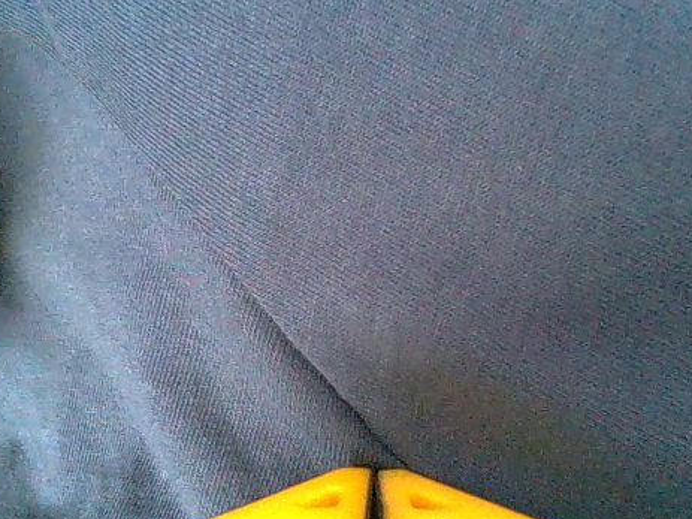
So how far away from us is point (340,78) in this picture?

Maybe 0.09 meters.

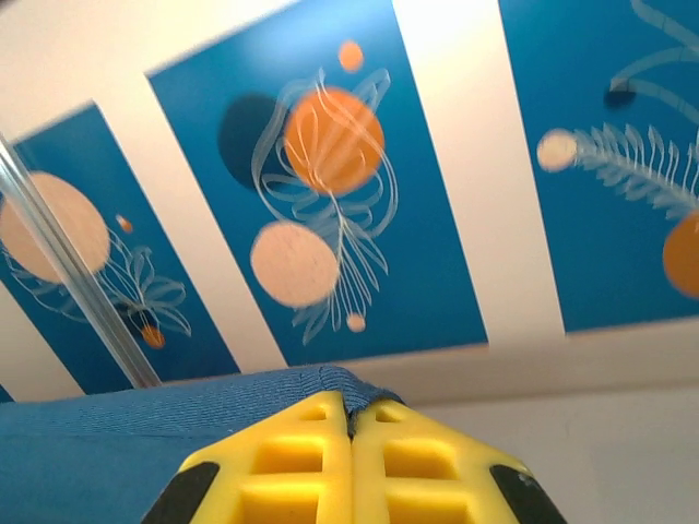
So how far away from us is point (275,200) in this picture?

Maybe 0.74 meters.

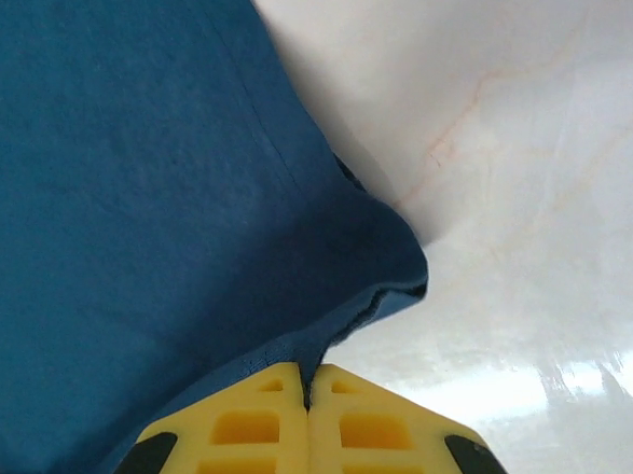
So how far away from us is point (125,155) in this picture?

Maybe 0.21 meters.

